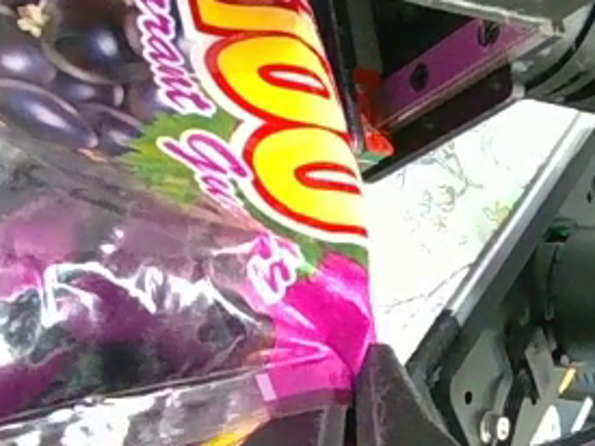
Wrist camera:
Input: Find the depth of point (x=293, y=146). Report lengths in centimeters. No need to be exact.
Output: 13cm from the camera.
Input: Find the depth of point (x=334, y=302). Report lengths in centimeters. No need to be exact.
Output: 12cm from the camera.
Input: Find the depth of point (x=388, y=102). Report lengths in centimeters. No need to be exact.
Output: 20cm from the camera.
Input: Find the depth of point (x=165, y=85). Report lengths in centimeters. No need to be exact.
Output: 13cm from the camera.
